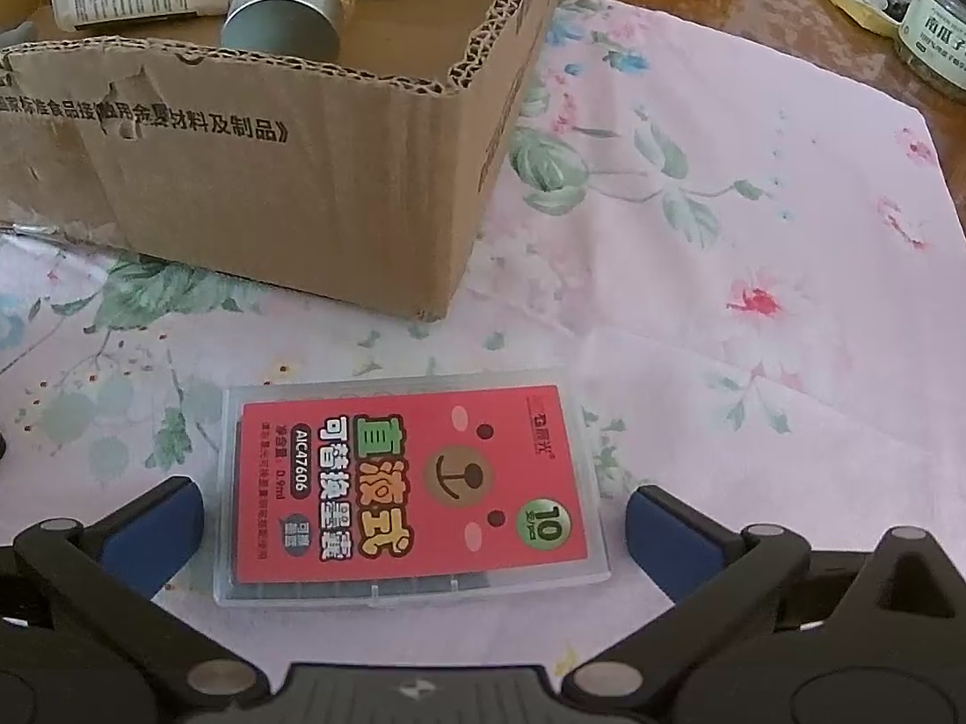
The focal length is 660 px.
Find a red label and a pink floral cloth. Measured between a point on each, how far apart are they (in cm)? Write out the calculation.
Red label: at (358, 488), depth ≈ 14.3 cm
Pink floral cloth: at (724, 231), depth ≈ 20.3 cm
Offset in the image plane ≈ 13.7 cm
Depth offset = 20.3 − 14.3 = 6.0 cm
Total distance = √(offset in the image plane² + depth offset²) = √(13.7² + 6.0²) = 15.0 cm
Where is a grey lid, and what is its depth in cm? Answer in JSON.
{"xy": [285, 9], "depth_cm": 17.8}
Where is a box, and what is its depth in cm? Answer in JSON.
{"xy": [343, 179], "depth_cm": 13.5}
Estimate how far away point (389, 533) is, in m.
0.138
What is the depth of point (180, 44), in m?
0.122
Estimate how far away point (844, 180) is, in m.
0.225
